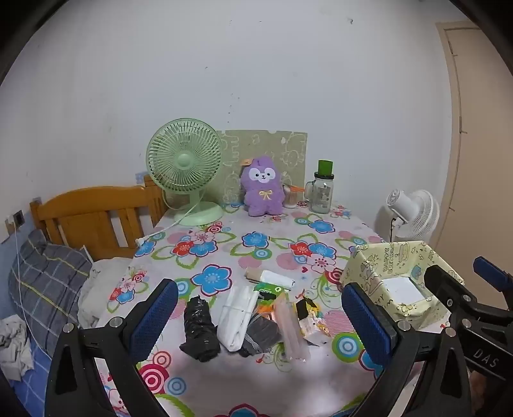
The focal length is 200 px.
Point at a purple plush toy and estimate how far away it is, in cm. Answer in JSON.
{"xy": [264, 197], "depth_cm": 64.3}
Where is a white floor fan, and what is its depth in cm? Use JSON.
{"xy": [417, 210], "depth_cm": 68.9}
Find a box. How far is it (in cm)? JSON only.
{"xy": [382, 262], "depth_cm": 32.4}
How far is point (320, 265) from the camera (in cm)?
42.2
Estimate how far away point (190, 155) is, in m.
0.47
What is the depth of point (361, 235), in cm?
54.6
